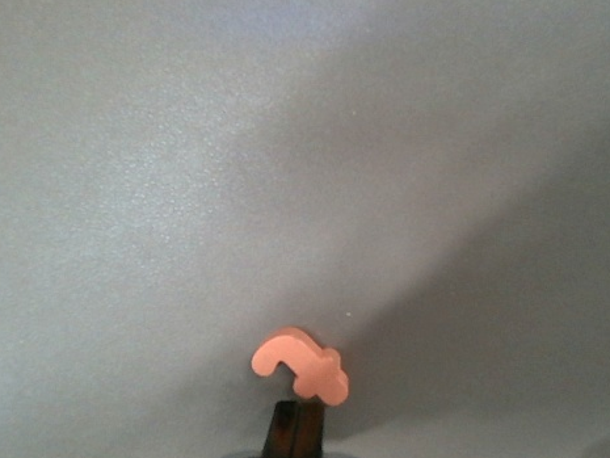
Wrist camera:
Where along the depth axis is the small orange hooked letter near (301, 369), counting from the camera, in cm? Roughly 15.5 centimetres.
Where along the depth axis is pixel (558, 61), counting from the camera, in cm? Roughly 13.9 centimetres.
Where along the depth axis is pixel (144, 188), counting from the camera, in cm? Roughly 15.7 centimetres.
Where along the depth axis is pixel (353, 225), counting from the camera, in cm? Roughly 15.2 centimetres.
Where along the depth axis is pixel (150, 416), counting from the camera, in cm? Roughly 16.9 centimetres.
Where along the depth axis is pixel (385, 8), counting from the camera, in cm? Roughly 14.1 centimetres.
